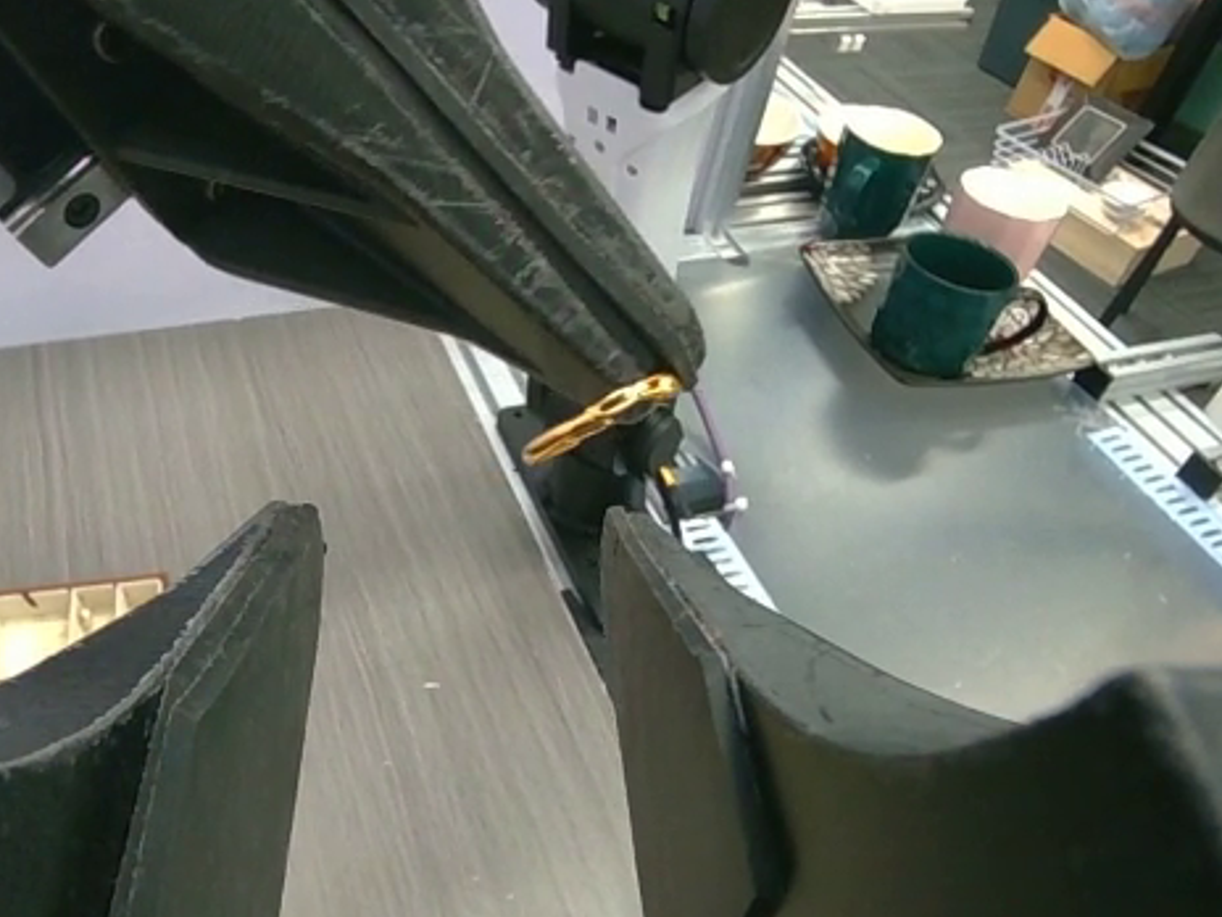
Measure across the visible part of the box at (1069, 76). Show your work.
Actual size ≈ 32.0 cm
Opposite edges: (1029, 64), (1137, 96)
Size in pixels = sqrt((1137 - 1029)^2 + (96 - 64)^2) = 113 px
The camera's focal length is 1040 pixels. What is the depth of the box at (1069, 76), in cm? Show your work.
Distance from the camera = focal length * actual size / size in pixels = 1040 * 32.0 / 113 = 294.5 cm
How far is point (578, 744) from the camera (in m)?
0.57
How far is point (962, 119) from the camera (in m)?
3.23
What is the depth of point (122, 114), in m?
0.14
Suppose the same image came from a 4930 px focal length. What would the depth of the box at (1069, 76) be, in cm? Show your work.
Distance from the camera = focal length * actual size / size in pixels = 4930 * 32.0 / 113 = 1396.1 cm
